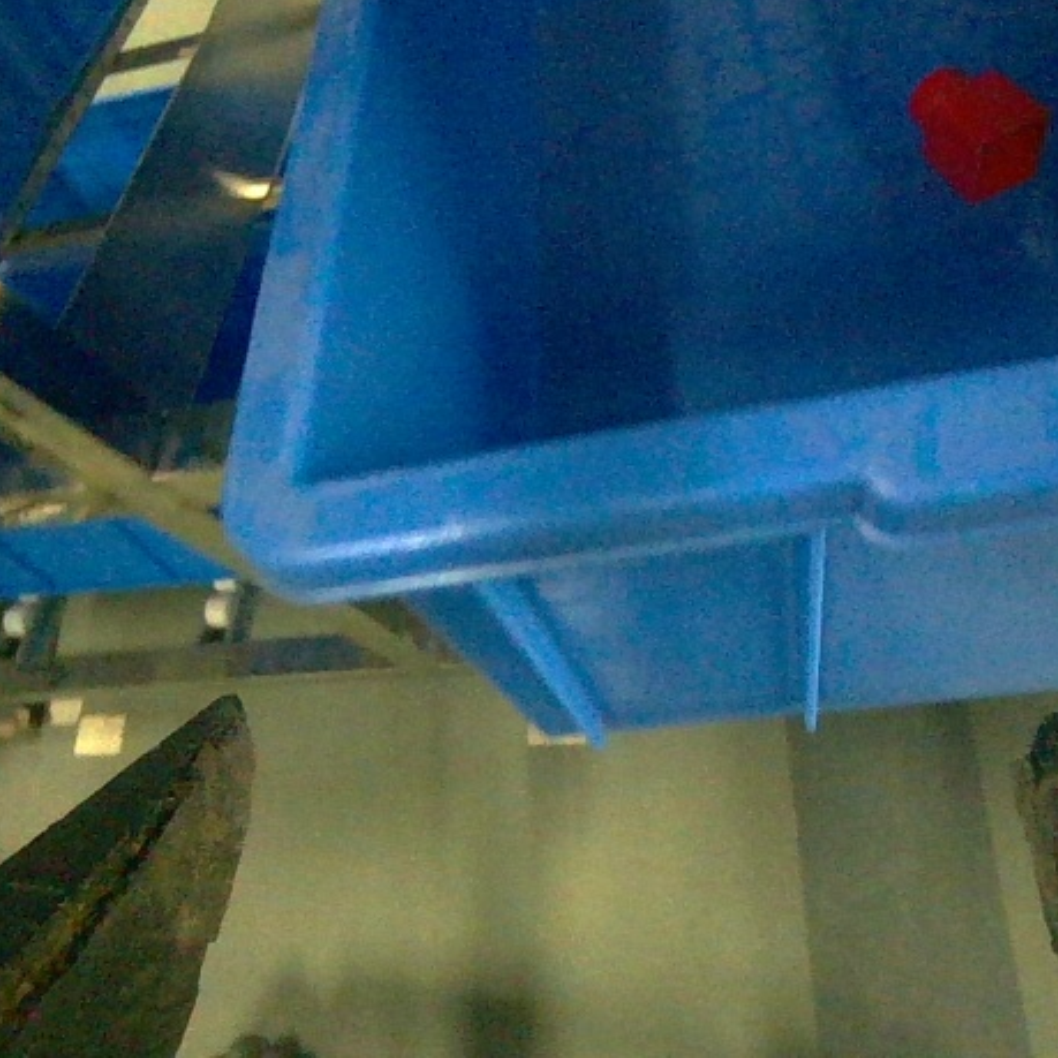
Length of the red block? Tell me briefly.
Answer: Along its longest axis, the red block measures 6.2 cm.
